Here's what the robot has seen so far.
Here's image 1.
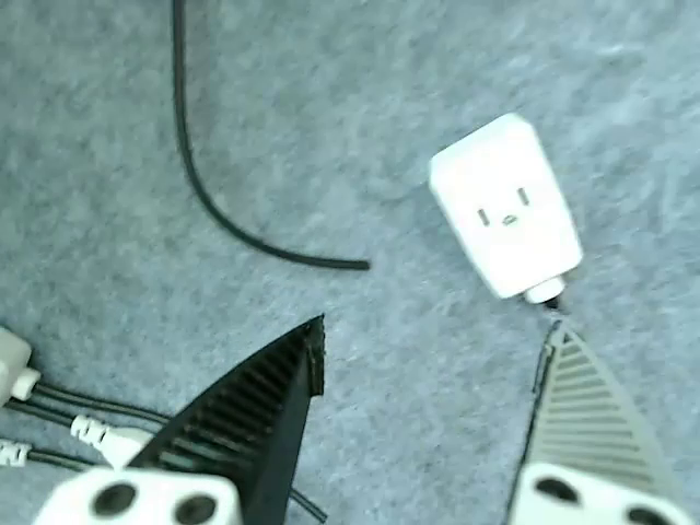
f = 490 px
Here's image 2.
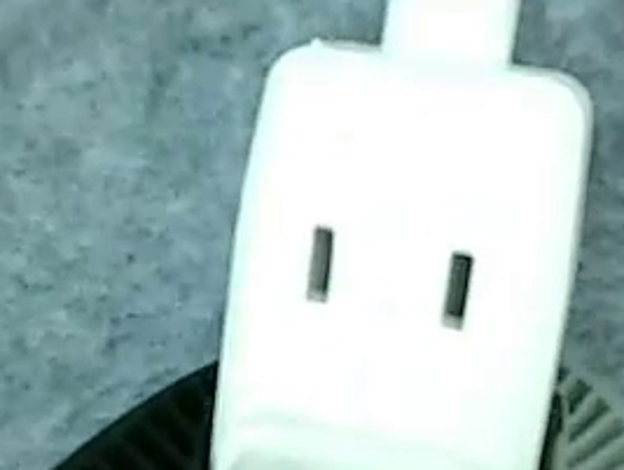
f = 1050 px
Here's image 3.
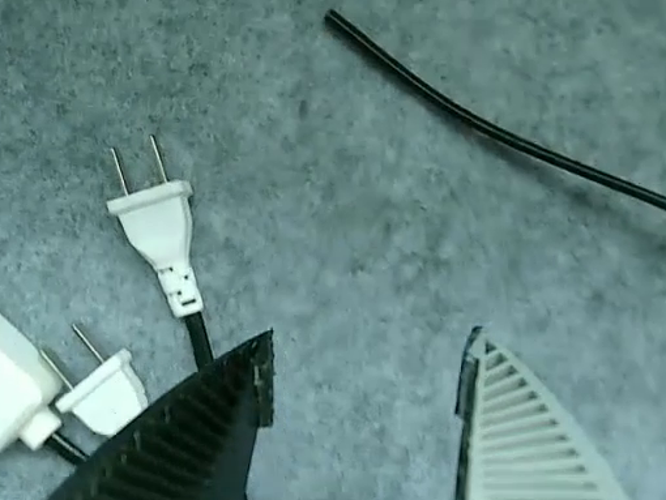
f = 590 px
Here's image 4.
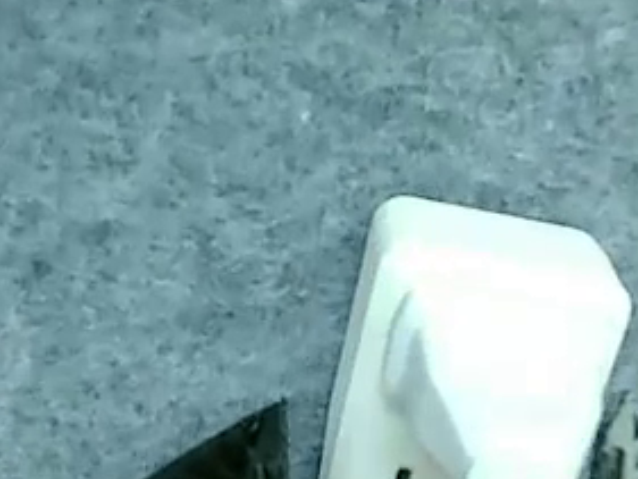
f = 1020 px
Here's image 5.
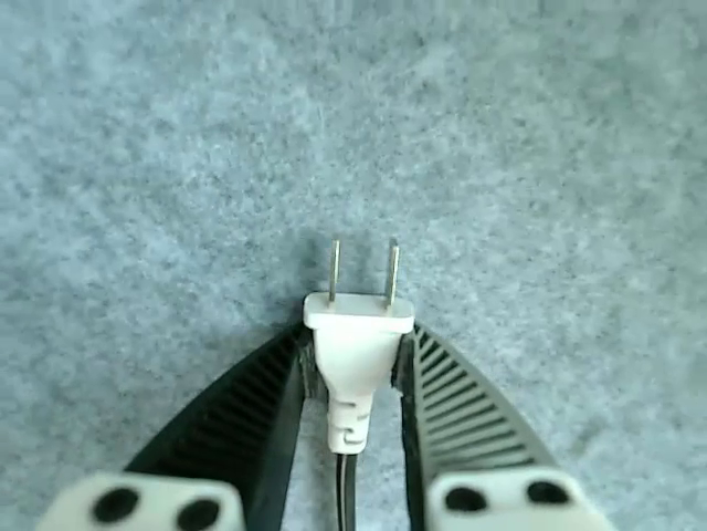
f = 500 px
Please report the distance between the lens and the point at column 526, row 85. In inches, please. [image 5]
4.5 inches
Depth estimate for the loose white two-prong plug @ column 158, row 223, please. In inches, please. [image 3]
7.1 inches
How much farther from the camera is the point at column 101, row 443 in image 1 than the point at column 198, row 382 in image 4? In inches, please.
2.7 inches
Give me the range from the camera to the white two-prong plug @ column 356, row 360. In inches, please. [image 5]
4.7 inches
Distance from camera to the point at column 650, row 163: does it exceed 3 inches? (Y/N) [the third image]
Y
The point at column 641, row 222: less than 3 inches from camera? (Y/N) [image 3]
N
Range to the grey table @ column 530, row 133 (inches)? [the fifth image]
4.7 inches
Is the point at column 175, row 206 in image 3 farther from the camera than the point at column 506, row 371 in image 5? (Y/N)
Y
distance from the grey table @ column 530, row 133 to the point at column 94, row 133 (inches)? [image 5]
3.9 inches
